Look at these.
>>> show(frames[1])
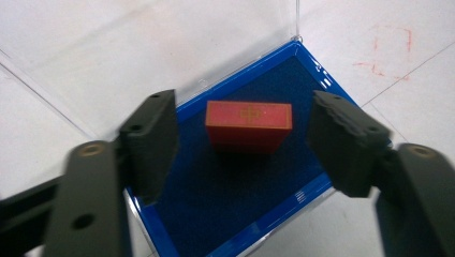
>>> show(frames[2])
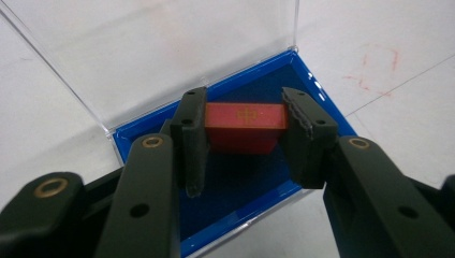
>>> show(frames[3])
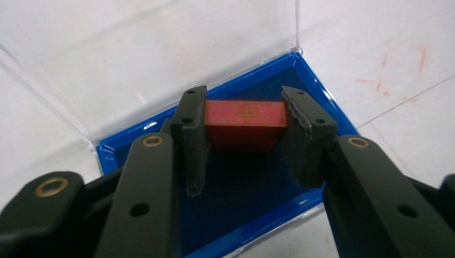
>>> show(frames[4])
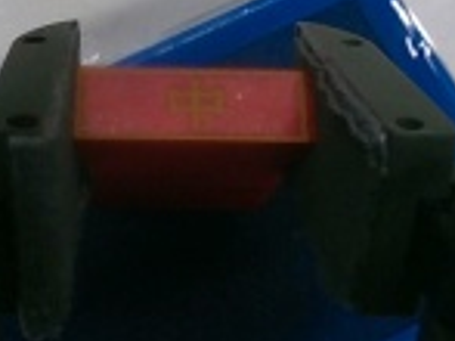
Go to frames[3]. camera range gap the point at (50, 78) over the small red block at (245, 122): 74 mm
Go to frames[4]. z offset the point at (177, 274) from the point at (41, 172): 60 mm
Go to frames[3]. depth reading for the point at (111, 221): 50 mm
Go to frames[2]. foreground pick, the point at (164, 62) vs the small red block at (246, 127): the small red block at (246, 127)
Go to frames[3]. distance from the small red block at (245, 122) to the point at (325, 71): 91 mm
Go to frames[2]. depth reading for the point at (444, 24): 193 mm
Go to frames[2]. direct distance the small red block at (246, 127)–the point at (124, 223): 60 mm
